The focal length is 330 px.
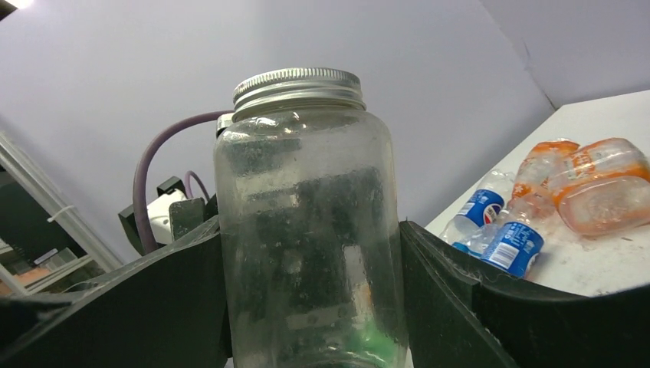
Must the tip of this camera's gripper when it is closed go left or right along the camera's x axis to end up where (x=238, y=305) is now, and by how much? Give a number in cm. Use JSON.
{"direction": "left", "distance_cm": 2.5}

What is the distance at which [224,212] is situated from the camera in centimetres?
11.3

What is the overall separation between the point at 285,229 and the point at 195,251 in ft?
0.09

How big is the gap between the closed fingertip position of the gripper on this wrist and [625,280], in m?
0.40

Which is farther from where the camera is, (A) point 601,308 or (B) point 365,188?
(B) point 365,188

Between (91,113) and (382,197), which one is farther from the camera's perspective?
(91,113)

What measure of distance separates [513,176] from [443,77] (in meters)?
0.31

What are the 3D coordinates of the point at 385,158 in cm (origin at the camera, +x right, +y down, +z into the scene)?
(2.2, -0.9, 11.8)

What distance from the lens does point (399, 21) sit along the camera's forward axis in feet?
2.55

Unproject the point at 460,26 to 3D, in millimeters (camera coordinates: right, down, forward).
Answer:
(332, -379, 796)

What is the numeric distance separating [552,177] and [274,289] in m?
0.52

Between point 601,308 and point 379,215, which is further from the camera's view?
point 379,215

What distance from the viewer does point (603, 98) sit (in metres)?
0.70

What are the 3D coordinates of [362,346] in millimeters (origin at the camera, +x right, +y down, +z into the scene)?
(13, 52, 105)

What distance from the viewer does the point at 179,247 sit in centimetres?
10.1

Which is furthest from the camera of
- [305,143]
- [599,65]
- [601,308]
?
[599,65]

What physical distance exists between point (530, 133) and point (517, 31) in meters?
0.25

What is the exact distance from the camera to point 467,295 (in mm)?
76

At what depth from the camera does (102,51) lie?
69.7 centimetres

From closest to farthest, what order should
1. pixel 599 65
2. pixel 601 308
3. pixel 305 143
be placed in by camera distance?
pixel 601 308, pixel 305 143, pixel 599 65

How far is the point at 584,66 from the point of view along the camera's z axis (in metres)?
0.70

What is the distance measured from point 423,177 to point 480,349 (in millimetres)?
775

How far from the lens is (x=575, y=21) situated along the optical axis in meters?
0.65

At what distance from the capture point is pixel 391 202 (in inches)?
4.65

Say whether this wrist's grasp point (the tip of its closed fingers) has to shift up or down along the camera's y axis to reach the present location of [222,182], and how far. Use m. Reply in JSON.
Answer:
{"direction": "up", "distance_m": 0.019}

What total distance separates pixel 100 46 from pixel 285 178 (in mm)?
803

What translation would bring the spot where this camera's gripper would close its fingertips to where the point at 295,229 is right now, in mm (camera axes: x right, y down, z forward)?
(-5, -4, -45)
